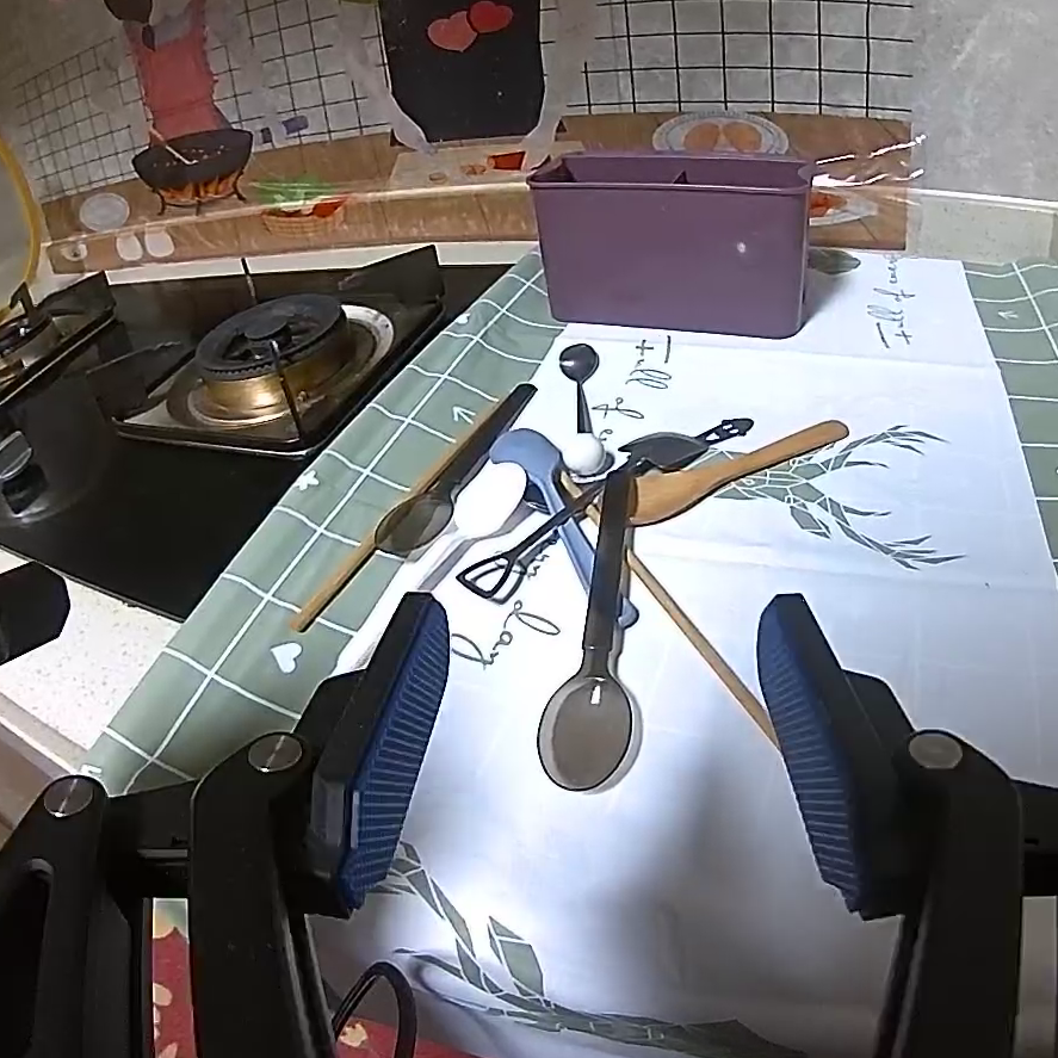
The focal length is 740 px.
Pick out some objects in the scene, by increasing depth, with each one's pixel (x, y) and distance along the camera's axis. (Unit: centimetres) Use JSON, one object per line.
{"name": "gray plastic spoon", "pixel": [586, 728], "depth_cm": 25.0}
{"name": "white spoon", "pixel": [493, 497], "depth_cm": 35.5}
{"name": "wooden spoon", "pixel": [659, 497], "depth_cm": 35.6}
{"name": "blue spoon", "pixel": [542, 462], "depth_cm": 37.2}
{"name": "white spoon", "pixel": [585, 456], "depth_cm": 38.0}
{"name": "purple plastic box", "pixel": [698, 242], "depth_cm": 46.5}

